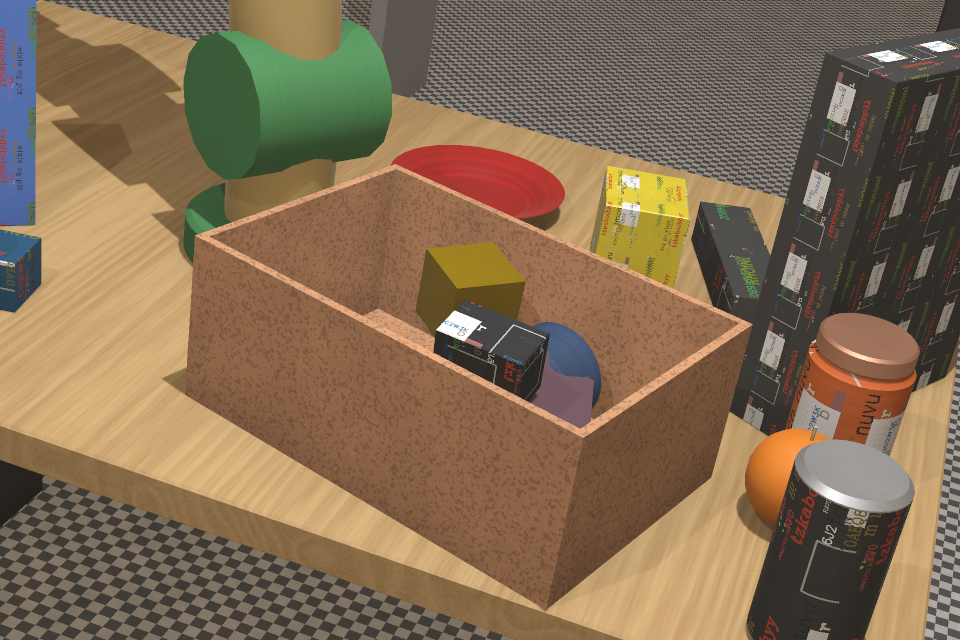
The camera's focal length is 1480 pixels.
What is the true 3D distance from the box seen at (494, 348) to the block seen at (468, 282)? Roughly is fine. The direct distance between the box seen at (494, 348) and the block seen at (468, 282) works out to 7 centimetres.
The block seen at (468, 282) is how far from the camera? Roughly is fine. From where the picture was taken, the block seen at (468, 282) is about 95 centimetres away.
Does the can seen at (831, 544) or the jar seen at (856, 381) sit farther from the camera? Comparing the jar seen at (856, 381) and the can seen at (831, 544), the more distant object is the jar.
